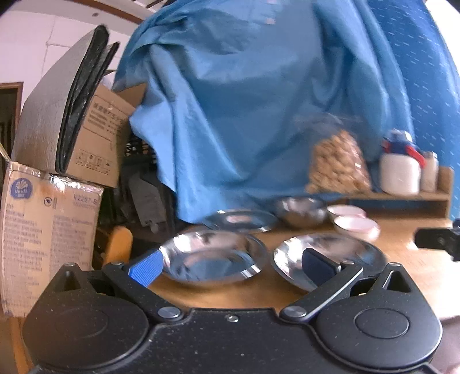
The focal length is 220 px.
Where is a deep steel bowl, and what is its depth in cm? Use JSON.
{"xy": [297, 216], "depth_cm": 41.7}
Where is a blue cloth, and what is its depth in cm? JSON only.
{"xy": [238, 77], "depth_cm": 45.3}
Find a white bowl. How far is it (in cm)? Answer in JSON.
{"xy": [366, 230], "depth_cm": 32.6}
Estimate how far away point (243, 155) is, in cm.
55.8
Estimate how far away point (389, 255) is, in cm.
29.0
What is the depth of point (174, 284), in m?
0.27
